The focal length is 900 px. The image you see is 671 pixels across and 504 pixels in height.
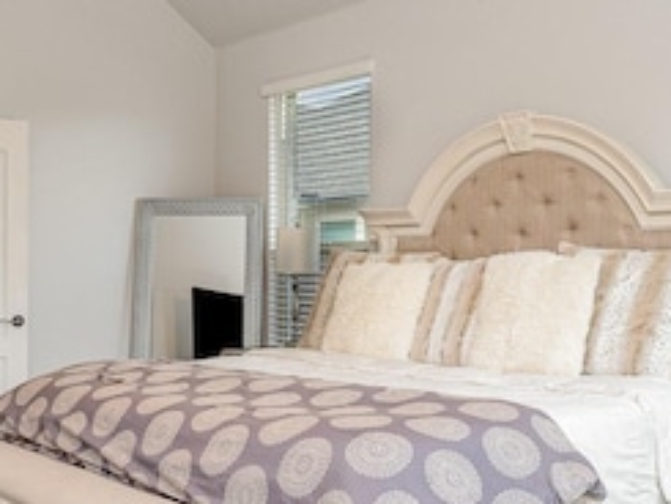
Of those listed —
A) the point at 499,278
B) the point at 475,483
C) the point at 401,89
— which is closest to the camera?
the point at 475,483

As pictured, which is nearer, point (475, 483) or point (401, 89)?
point (475, 483)

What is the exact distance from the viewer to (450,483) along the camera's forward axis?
1989 mm

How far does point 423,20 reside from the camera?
4710 millimetres

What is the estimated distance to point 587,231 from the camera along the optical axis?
3.79 meters

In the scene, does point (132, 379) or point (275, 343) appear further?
point (275, 343)

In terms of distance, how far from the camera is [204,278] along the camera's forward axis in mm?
5565

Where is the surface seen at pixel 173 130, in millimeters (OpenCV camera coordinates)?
(-1048, -787, 5929)

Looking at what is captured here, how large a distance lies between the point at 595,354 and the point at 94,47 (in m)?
3.73

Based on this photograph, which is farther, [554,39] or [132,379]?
[554,39]

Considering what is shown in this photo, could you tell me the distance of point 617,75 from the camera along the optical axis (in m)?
3.85

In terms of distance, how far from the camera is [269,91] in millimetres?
5616

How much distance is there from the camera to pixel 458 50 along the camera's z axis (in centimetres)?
453

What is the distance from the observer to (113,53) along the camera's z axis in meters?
5.65

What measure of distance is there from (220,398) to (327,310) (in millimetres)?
1825

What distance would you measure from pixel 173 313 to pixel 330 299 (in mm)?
1536

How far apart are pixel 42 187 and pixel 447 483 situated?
3.98m

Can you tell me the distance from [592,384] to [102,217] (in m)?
3.56

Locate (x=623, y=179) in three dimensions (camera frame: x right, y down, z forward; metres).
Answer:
(1.17, -0.29, 3.68)

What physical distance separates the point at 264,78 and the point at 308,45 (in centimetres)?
45

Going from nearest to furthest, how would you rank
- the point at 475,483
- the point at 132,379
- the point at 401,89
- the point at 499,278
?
the point at 475,483, the point at 132,379, the point at 499,278, the point at 401,89

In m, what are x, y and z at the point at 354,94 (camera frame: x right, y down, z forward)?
(0.11, -0.88, 5.13)

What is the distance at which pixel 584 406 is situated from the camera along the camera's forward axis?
8.29ft
